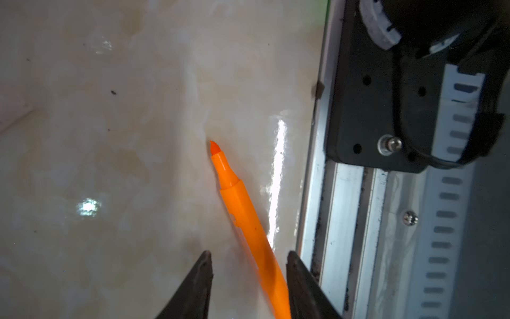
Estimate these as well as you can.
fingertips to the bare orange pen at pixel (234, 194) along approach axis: 2.2 cm
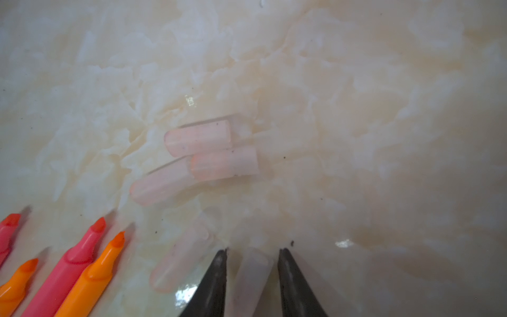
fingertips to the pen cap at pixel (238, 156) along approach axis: 2.4 cm
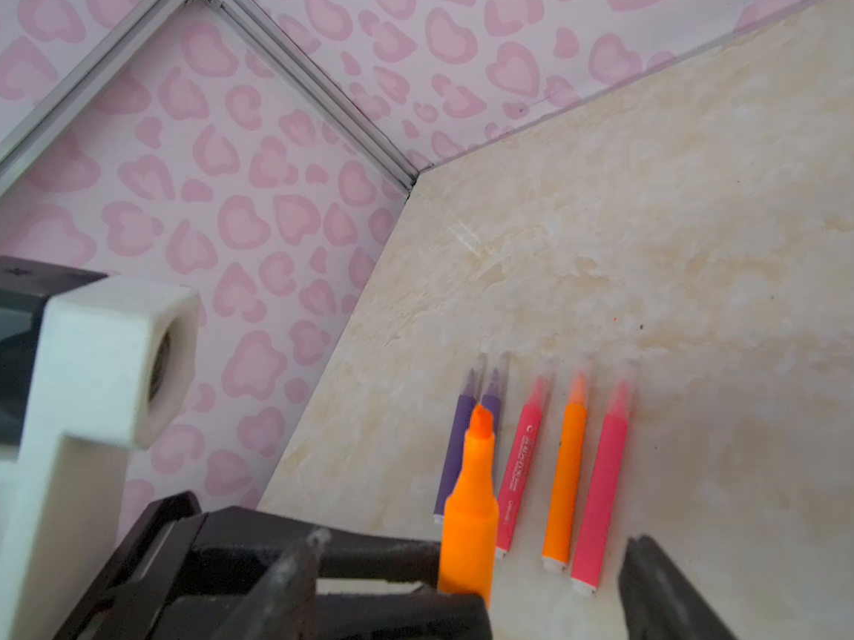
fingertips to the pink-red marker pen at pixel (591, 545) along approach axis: 13.2 cm
